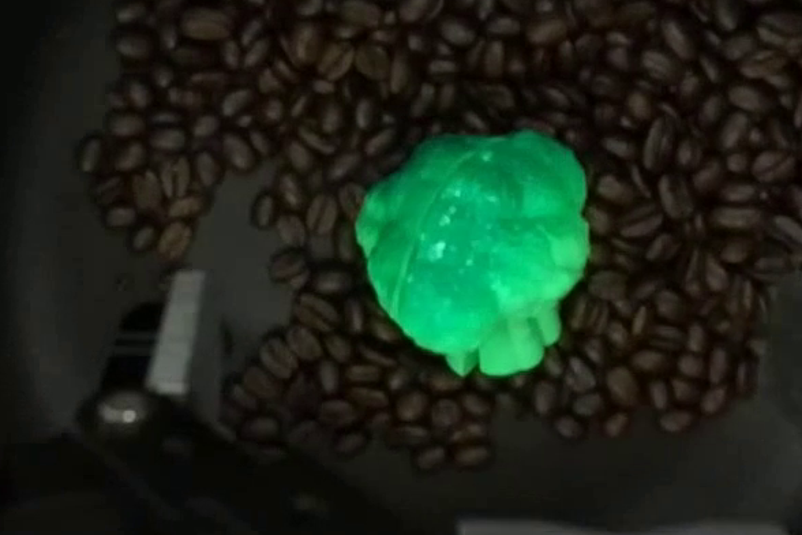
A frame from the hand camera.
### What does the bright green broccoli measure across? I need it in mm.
Approximately 49mm.

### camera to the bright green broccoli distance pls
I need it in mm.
Approximately 212mm.

